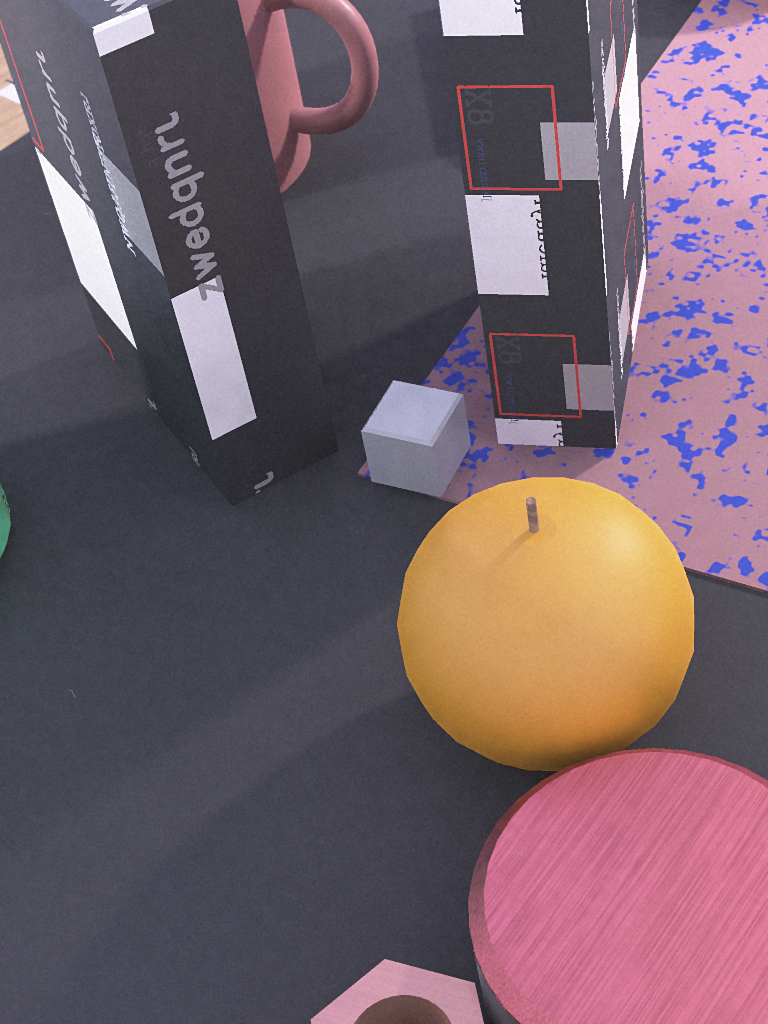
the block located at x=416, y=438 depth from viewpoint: 20.7 in
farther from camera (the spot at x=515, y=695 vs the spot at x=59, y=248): the spot at x=59, y=248
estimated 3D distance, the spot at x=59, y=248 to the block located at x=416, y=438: 8.0 in
